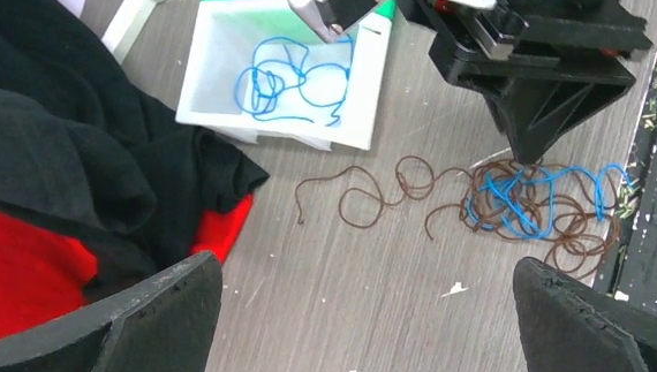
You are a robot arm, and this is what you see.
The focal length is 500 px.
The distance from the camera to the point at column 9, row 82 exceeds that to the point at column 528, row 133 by nine inches.
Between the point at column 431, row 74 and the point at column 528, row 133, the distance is eight inches.
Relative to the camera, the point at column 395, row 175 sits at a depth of eighteen inches.
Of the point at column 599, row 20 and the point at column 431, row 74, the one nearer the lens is the point at column 599, row 20.
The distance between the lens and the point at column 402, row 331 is seventeen inches.
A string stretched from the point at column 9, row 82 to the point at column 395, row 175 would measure fourteen inches.
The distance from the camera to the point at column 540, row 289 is five inches.
